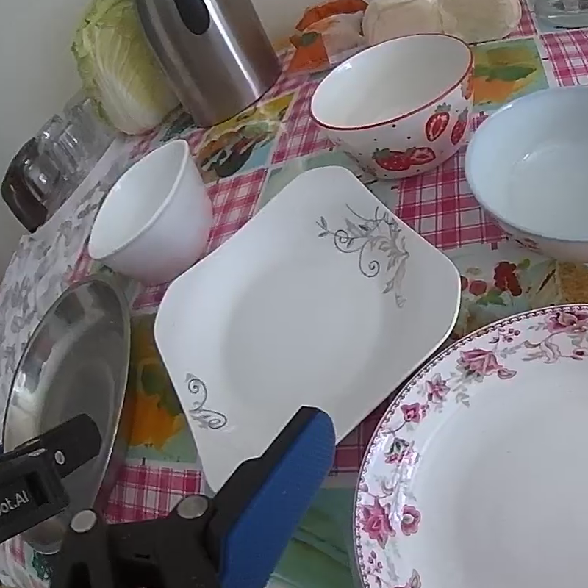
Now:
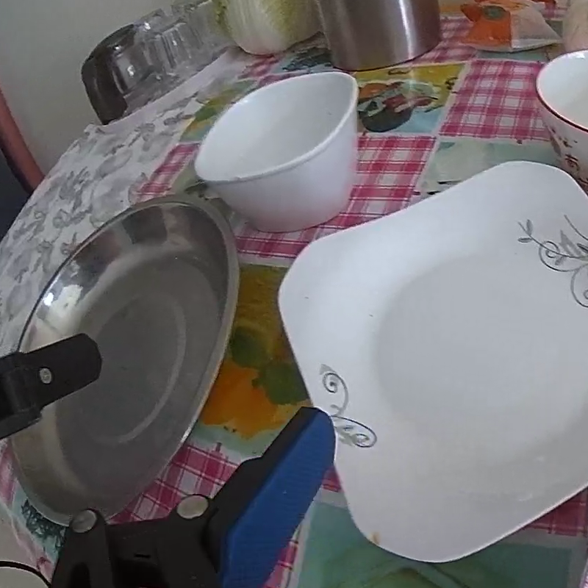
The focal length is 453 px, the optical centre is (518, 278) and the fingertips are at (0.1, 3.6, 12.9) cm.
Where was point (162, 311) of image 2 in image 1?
[98, 371]
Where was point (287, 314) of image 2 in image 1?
[160, 345]
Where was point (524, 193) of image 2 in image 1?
[314, 196]
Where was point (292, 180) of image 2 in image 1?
[152, 241]
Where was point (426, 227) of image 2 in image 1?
[248, 247]
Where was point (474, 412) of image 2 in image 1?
[292, 384]
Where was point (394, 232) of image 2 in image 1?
[225, 258]
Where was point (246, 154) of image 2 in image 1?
[128, 228]
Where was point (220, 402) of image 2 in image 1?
[140, 426]
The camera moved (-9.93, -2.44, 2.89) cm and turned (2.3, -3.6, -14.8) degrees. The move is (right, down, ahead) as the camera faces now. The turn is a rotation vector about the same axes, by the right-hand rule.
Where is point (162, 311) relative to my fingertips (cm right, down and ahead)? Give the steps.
Match in image 1: (98, 371)
Lens distortion: too large to triangulate
Depth by eye ≈ 23.0 cm
Right of the camera ≈ -23.5 cm
Down from the camera ≈ 2.1 cm
Offset = (right, down, depth) − fingertips = (-23.5, 2.1, 23.0) − (0.1, 3.6, 12.9) = (-23.6, -1.5, 10.1) cm
Between the fingers? no
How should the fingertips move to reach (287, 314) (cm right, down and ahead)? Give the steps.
Match in image 1: (160, 345)
Lens distortion: too large to triangulate
Depth by eye ≈ 19.4 cm
Right of the camera ≈ -10.9 cm
Down from the camera ≈ 1.7 cm
Offset = (right, down, depth) − fingertips = (-10.9, 1.7, 19.4) − (0.1, 3.6, 12.9) = (-11.0, -1.9, 6.5) cm
Between the fingers? no
